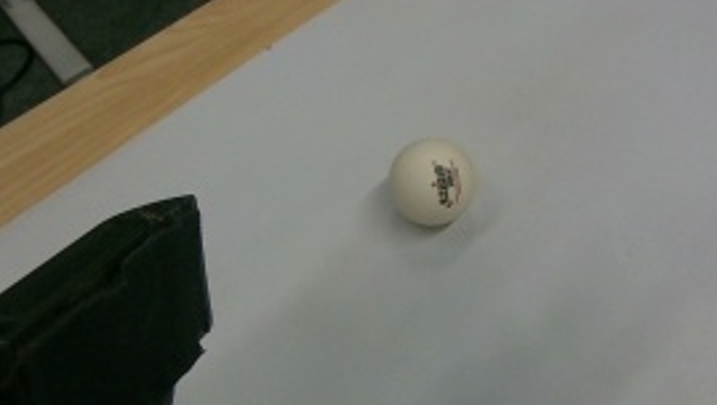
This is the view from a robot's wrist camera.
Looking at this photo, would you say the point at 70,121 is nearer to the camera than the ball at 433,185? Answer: No.
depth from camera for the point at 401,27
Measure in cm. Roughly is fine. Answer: 36 centimeters.
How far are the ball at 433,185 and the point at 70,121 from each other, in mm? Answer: 259 millimeters.
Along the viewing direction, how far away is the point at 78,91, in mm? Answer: 405 millimeters.
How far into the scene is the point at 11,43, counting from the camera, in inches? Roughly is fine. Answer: 59 inches.
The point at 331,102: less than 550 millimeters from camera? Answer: Yes.
